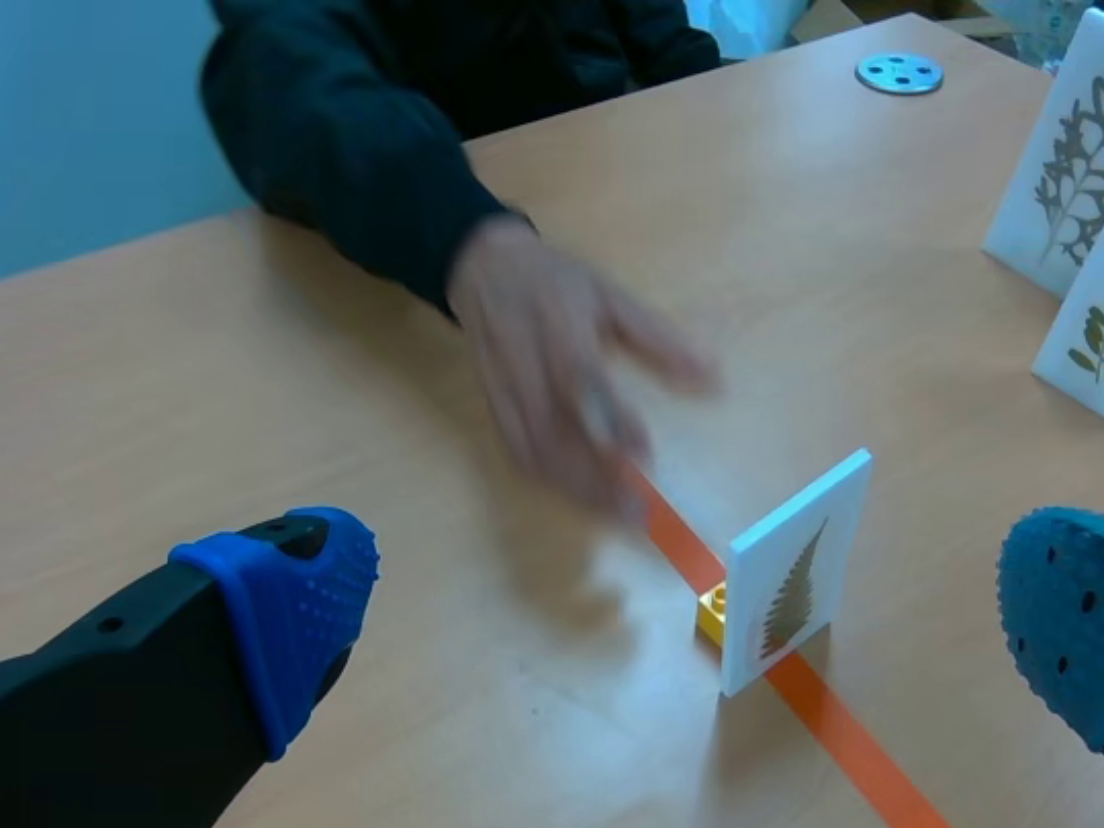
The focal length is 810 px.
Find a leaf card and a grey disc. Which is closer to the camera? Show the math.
Leaf card: pixel (788, 563), depth ≈ 29.0 cm
Grey disc: pixel (896, 72), depth ≈ 69.6 cm
Depths: 29.0 < 69.6
Closer to the camera: leaf card
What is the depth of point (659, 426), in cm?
42.6
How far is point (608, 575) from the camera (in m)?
0.372
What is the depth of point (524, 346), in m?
0.352
